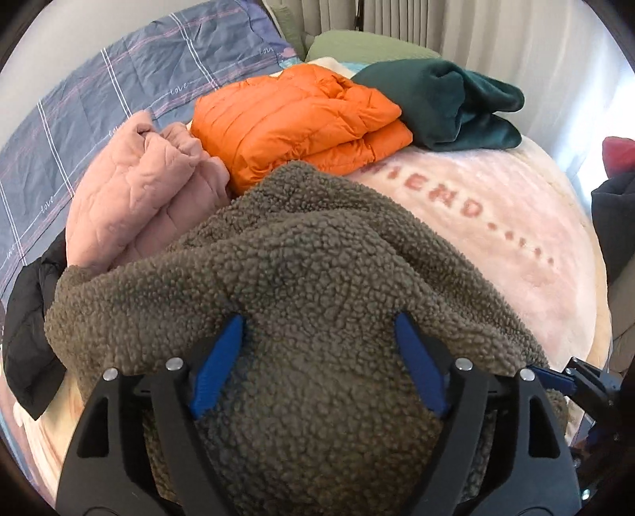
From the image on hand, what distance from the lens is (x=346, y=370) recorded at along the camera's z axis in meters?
0.10

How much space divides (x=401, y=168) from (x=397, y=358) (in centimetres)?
23.3

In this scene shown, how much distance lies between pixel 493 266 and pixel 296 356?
0.20 metres

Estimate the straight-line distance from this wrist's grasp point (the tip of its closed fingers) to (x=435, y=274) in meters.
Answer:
0.07

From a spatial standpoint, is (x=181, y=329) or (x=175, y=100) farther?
(x=175, y=100)

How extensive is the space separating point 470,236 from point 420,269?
0.398 feet

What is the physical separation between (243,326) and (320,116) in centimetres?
21.2

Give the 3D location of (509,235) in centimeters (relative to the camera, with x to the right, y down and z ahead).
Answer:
(20.7, -1.9, 20.2)

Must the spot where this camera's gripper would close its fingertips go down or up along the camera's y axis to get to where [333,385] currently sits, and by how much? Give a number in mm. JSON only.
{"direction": "down", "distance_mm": 21}

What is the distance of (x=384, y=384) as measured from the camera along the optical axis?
0.09 m

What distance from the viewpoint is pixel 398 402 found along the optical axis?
0.285 feet

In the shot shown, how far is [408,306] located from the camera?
0.363 ft

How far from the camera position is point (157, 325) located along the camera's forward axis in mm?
97

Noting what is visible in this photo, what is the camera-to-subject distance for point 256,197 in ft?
0.50

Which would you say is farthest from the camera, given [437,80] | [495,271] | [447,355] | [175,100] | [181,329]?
[175,100]

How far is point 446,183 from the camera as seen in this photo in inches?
9.76

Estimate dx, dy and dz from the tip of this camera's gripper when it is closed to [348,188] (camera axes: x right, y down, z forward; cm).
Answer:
(2.1, -7.7, 2.6)

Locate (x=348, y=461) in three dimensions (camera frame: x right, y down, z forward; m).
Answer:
(0.013, 0.085, 0.072)

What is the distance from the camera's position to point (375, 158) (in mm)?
268

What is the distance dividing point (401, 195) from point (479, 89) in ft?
0.75

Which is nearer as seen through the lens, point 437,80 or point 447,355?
point 447,355

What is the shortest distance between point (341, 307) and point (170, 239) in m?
0.19

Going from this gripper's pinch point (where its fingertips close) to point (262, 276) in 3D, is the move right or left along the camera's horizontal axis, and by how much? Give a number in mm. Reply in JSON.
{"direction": "left", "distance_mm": 25}

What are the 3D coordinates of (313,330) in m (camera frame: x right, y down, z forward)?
(-0.001, 0.036, 0.109)

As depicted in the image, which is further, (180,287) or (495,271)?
(495,271)

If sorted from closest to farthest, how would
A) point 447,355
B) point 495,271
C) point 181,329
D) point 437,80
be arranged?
point 447,355
point 181,329
point 495,271
point 437,80

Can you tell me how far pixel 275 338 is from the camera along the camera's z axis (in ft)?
0.35
